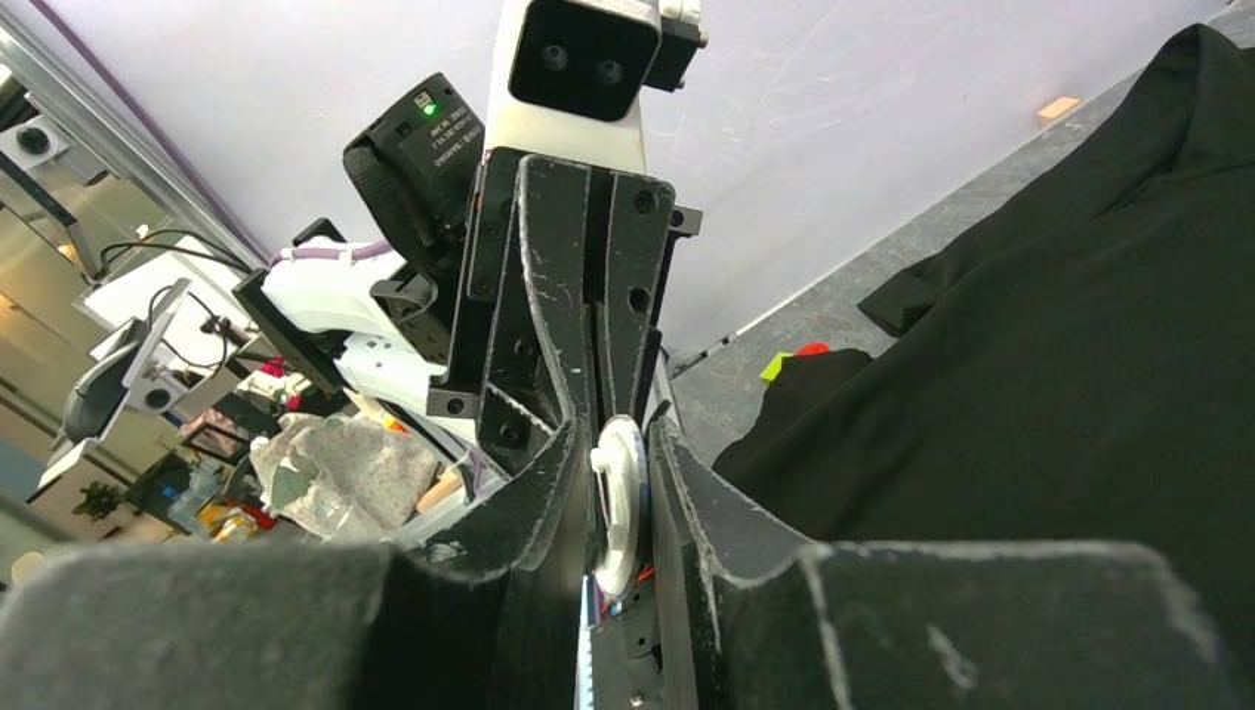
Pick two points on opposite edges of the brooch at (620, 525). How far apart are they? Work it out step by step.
Physical size ≈ 4.2 cm
Edge pixels: (617, 416), (622, 595)
Apparent size = √((622 - 617)² + (595 - 416)²) = 179 px
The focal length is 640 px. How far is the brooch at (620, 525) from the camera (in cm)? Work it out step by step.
Distance from the camera = focal length × physical size / apparent size = 640 × 4.2 / 179 = 15.0 cm
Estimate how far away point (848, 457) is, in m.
0.452
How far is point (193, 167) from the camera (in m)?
0.665
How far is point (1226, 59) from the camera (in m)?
0.461
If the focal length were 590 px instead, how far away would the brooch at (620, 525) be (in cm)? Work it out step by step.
Distance from the camera = focal length × physical size / apparent size = 590 × 4.2 / 179 = 13.8 cm
